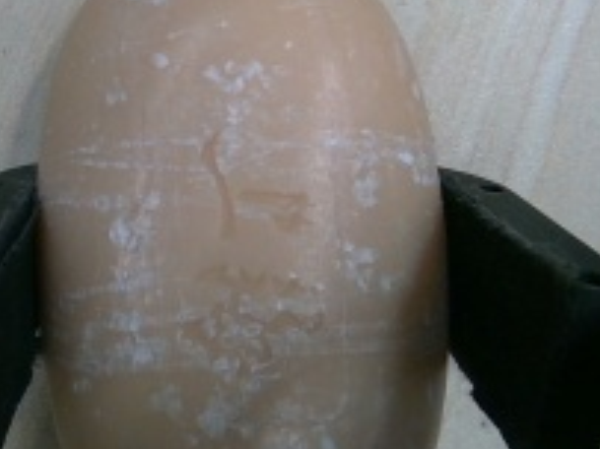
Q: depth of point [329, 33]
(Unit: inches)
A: 3.2in, roughly.
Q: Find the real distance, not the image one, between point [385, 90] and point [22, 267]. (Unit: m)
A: About 0.050m, straight-line.
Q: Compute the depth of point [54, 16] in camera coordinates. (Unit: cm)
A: That's 10.3cm.
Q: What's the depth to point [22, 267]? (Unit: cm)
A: Point [22, 267] sits about 7.4cm away.
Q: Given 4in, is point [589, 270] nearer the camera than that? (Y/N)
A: Y
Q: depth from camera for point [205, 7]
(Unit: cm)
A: It's about 7.7cm away.
